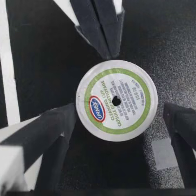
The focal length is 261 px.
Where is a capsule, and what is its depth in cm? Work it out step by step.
Position in the image: (116, 100)
Opposite edges: (76, 100), (157, 100)
Apparent size = 157 − 76 = 81 px
True size ≈ 4.9 cm
Distance = focal length × true size / apparent size = 261 × 4.9 / 81 = 15.8 cm
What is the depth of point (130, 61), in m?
0.196
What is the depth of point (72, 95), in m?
0.190
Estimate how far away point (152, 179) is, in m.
0.185
